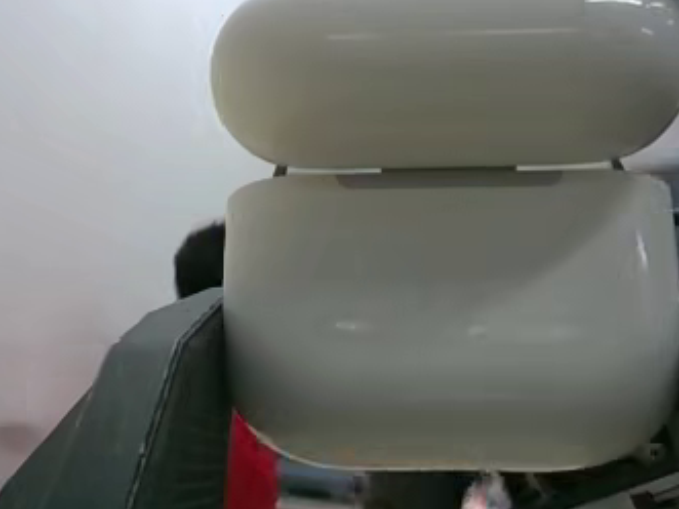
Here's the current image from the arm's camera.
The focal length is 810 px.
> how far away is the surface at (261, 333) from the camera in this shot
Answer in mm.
91 mm.
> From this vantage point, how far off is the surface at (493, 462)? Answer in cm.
9.0 cm.
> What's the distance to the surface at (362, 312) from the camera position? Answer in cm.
9.0 cm.
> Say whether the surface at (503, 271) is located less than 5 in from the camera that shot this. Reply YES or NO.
YES.
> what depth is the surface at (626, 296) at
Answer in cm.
8.7 cm.
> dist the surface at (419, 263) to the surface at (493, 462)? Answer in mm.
24 mm.
